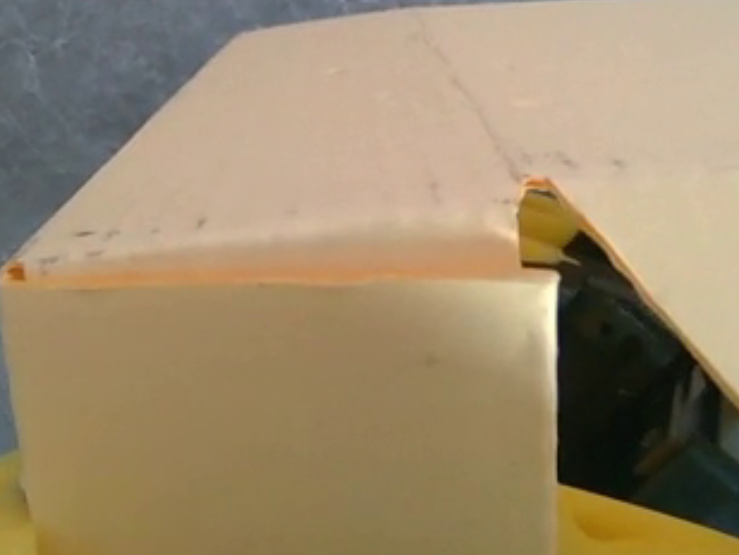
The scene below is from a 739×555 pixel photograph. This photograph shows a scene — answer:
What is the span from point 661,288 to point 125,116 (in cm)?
26.1

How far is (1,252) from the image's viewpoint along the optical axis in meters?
0.263

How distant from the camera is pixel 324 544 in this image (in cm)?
6.7

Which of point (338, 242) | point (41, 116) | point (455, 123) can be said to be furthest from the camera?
point (41, 116)

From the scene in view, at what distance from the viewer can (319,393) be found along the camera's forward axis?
0.210 ft

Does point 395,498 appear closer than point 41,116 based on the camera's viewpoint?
Yes

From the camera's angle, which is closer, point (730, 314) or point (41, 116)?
point (730, 314)

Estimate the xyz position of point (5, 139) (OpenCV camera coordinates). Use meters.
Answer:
(-0.107, -0.040, 0.268)

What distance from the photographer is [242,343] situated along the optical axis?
0.207 feet

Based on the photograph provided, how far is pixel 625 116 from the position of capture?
8.5 cm

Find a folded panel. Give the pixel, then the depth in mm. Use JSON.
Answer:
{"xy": [283, 486], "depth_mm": 66}

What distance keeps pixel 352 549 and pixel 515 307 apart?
0.067ft

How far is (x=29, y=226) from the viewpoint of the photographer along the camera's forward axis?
0.271m

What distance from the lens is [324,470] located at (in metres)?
0.066

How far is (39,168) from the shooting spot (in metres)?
0.276

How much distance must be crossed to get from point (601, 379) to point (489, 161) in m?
0.115

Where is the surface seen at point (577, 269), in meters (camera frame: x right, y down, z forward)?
(0.038, -0.002, 0.177)
